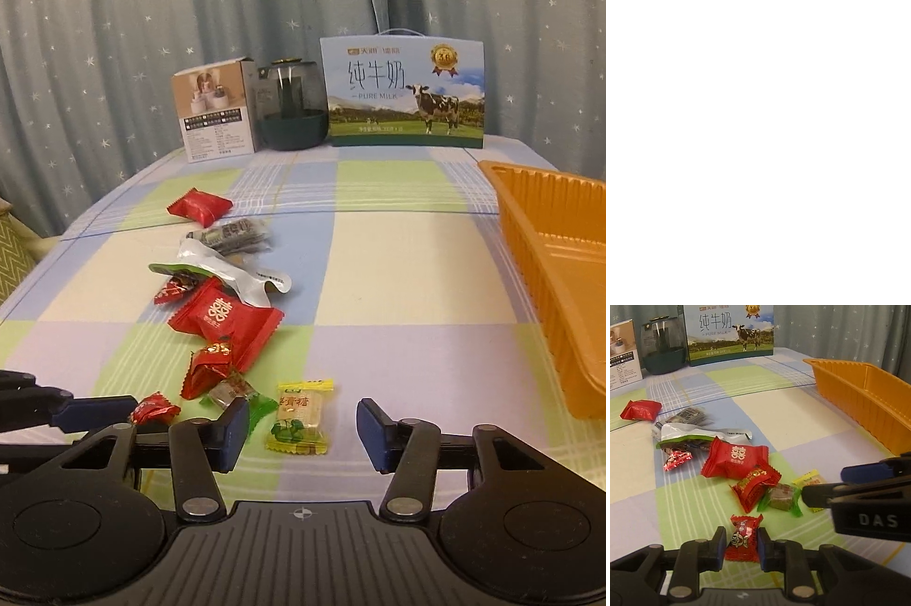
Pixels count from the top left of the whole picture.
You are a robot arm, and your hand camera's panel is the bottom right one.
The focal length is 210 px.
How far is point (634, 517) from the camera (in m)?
0.189
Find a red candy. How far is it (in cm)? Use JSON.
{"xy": [742, 539], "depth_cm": 14.9}
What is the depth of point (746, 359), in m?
0.561
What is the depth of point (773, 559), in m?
0.095
